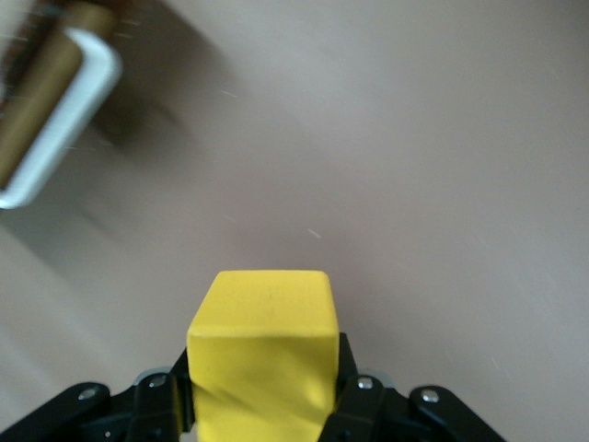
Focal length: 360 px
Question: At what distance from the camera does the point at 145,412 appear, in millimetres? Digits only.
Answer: 99

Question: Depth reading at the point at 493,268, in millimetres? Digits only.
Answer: 404

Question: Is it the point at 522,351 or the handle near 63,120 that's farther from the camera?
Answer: point at 522,351

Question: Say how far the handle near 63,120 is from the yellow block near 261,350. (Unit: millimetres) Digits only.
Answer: 294

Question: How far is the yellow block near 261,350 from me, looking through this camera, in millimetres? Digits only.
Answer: 114

